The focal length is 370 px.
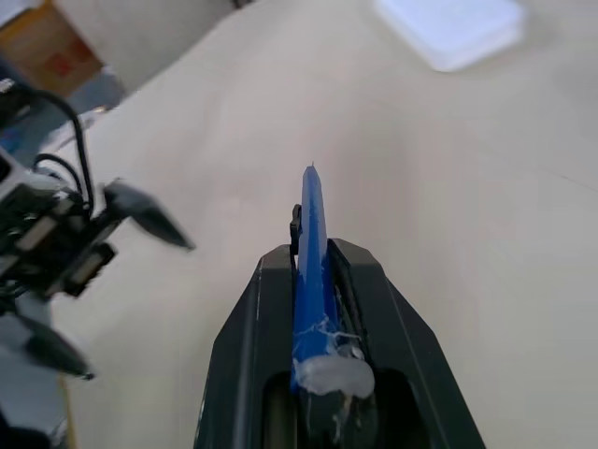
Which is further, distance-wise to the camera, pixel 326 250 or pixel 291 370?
pixel 326 250

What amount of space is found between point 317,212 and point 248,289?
1.31 inches

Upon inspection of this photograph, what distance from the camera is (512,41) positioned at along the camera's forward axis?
355 mm

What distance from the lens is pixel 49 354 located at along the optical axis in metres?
0.18

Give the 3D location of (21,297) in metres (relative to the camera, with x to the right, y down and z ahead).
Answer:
(-0.150, 0.041, 0.199)

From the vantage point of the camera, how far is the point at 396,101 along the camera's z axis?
375 millimetres

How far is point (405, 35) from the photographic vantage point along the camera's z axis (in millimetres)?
440

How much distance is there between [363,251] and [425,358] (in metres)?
0.03

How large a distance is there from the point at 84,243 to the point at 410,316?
0.21 m

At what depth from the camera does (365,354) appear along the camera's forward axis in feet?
0.20

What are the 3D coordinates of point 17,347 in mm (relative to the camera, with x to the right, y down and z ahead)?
(-140, 62, 183)

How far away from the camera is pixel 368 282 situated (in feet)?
0.23

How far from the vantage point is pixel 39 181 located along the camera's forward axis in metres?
0.20

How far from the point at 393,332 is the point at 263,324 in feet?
0.07

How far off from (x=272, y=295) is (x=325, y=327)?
0.040 ft

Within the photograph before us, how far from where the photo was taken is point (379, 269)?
0.07 metres

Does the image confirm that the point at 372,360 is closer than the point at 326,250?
Yes

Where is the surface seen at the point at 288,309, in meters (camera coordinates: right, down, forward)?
(-0.001, 0.015, 0.067)

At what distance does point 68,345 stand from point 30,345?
0.056 feet

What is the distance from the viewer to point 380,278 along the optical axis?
0.07m
